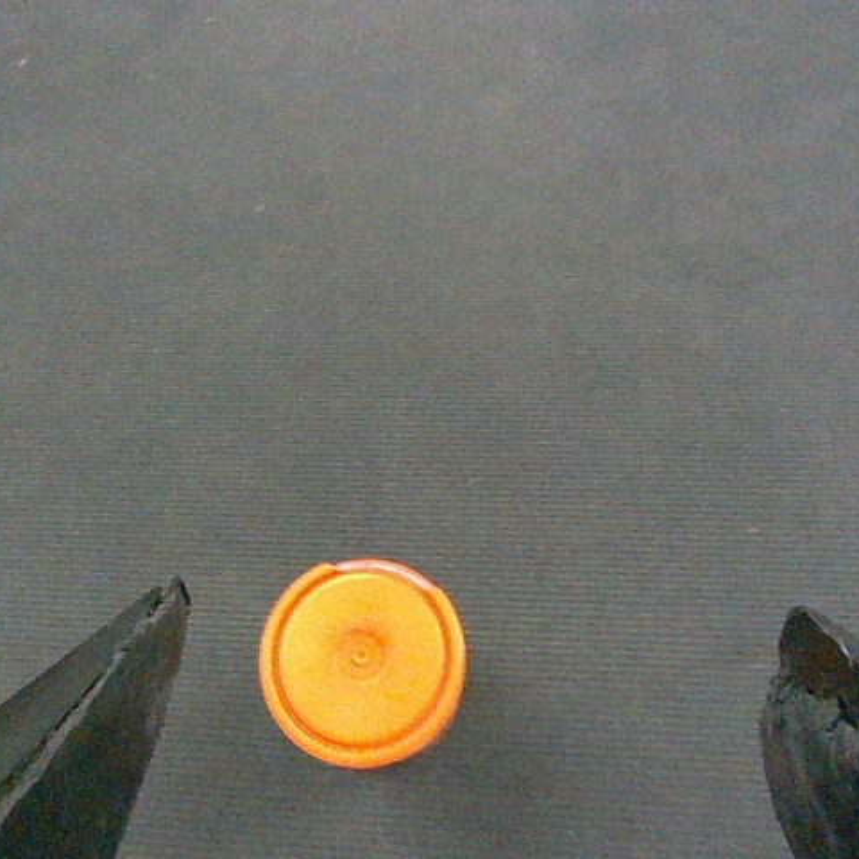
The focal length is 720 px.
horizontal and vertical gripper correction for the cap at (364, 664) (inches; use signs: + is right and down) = -1, +2
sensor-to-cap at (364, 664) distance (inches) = 7
